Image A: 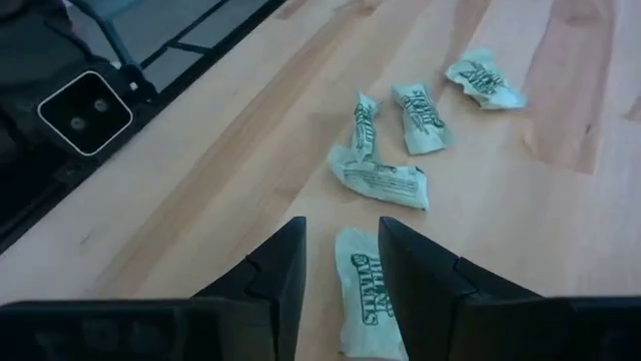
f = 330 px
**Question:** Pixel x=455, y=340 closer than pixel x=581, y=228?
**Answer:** Yes

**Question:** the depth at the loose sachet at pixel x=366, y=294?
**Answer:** Roughly 13.6 centimetres

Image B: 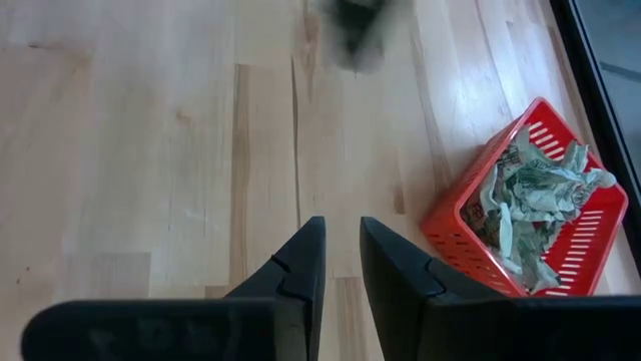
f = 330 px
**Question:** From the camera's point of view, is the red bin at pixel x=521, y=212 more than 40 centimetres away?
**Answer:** No

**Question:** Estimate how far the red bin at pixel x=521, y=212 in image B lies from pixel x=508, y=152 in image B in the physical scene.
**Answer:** Roughly 5.2 centimetres

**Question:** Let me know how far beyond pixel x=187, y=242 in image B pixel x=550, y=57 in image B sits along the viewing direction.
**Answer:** Roughly 19.7 centimetres

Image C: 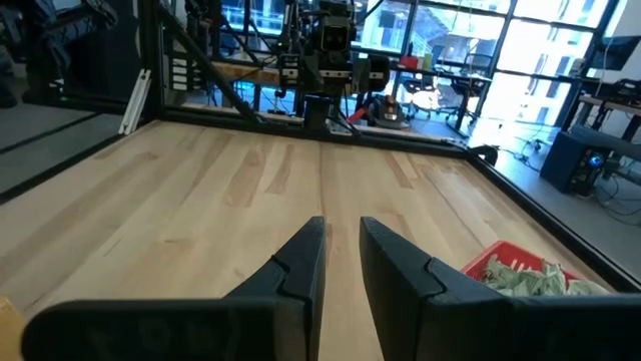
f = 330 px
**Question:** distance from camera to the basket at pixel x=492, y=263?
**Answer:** Roughly 31.6 centimetres

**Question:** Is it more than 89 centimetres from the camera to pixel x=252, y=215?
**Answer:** No

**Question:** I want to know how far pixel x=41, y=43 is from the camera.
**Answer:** Roughly 65.3 centimetres

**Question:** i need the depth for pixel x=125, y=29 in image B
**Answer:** Roughly 21.6 centimetres

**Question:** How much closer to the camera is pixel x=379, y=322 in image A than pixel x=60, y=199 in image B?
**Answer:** 4.5 centimetres

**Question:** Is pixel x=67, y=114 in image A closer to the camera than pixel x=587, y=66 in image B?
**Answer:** Yes

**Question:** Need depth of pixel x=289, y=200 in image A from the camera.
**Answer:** Roughly 17.9 centimetres

